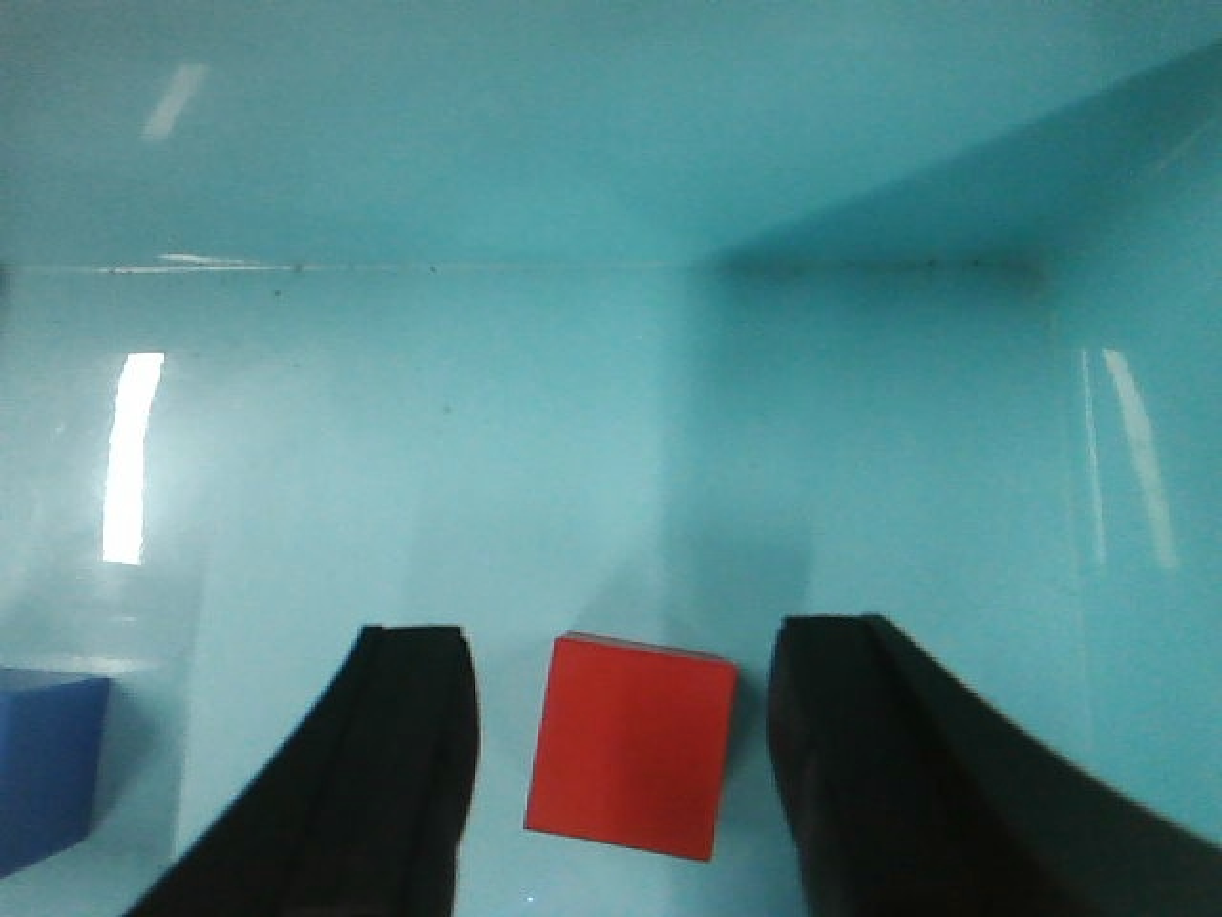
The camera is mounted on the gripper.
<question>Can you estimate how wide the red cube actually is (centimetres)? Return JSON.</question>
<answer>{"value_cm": 3.2}</answer>
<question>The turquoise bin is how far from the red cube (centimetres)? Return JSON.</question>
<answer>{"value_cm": 10.3}</answer>
